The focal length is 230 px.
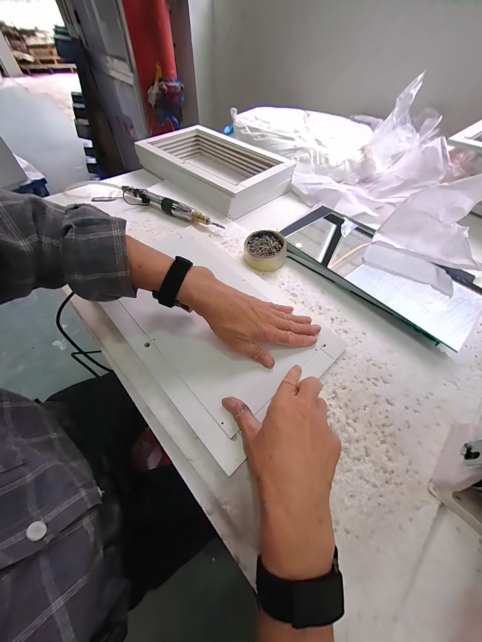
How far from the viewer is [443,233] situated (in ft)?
1.710

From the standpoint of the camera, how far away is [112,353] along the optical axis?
0.365 metres

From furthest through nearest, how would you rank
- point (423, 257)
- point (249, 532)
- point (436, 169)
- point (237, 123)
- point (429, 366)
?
point (237, 123) > point (436, 169) > point (423, 257) > point (429, 366) > point (249, 532)

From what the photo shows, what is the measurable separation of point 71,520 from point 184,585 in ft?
2.883

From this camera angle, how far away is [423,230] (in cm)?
52.1

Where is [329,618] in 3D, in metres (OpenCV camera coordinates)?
(0.061, 0.206, 0.158)

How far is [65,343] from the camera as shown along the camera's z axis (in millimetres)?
1313

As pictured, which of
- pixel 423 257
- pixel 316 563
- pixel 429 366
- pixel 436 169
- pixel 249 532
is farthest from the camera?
pixel 436 169

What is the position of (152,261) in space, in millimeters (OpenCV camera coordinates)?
(-108, -73, 279)

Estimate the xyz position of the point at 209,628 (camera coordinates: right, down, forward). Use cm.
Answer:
(-9.2, 89.3, 66.5)

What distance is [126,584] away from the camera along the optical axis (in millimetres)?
336

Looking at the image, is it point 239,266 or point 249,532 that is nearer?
point 249,532

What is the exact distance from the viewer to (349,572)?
229 mm

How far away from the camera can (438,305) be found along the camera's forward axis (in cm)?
45.0

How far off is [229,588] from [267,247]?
1.048 meters

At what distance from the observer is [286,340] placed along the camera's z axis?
338mm

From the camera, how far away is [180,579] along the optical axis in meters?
0.781

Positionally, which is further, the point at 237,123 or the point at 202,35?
the point at 202,35

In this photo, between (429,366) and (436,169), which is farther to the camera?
(436,169)

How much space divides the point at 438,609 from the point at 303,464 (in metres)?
0.197

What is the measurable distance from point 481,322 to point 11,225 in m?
0.723

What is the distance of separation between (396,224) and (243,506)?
0.610 meters

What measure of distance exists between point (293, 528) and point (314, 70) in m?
1.709
